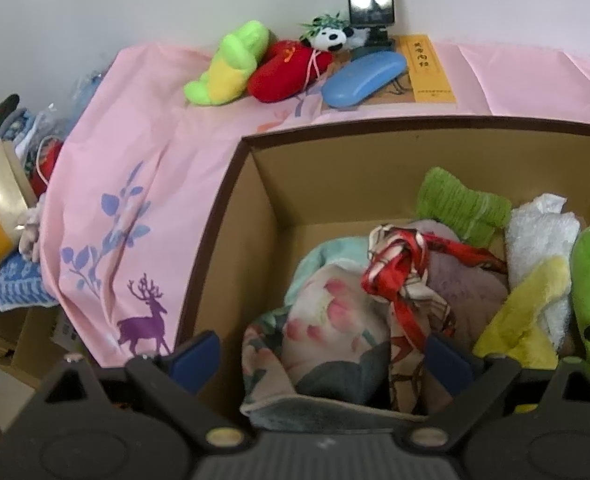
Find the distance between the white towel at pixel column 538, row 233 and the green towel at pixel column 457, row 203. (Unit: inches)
2.7 inches

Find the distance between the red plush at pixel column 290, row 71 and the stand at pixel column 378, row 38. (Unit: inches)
7.4 inches

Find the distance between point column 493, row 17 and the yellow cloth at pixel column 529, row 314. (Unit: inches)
23.5 inches

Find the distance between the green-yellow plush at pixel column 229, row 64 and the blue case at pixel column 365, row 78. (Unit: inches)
8.2 inches

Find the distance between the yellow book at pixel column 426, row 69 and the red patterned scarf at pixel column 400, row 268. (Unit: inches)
15.8 inches

